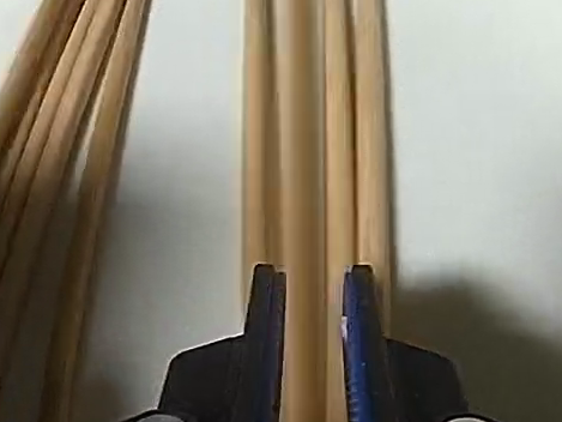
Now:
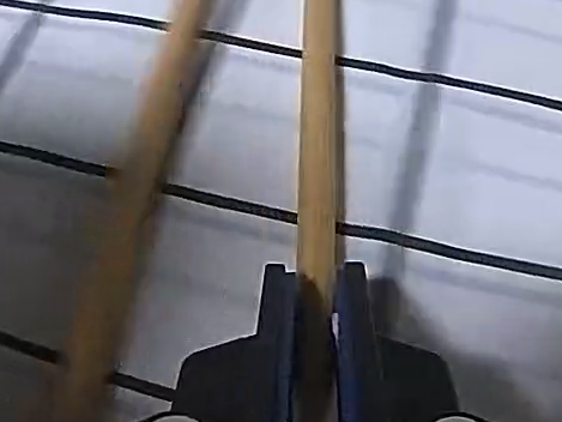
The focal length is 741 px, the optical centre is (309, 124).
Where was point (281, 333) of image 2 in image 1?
on the gripper
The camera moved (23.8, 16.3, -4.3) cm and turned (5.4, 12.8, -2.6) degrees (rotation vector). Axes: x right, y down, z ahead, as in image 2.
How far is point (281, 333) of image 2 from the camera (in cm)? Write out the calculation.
Match in image 1: it moves with the camera, so can't triangulate
Depth ≈ 10.0 cm
